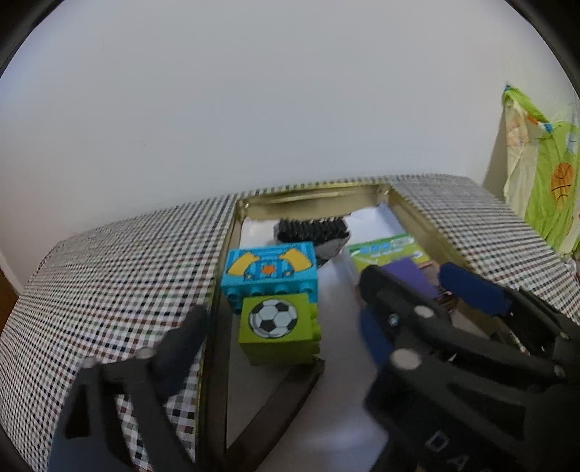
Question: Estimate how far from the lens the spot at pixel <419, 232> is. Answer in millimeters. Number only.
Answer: 194

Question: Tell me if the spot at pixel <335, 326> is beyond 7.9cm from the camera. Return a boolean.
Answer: true

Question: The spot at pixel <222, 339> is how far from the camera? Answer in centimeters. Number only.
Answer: 14

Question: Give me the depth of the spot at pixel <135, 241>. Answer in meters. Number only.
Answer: 0.30

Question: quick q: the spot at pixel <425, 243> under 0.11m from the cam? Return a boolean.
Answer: false

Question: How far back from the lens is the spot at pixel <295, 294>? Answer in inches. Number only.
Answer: 5

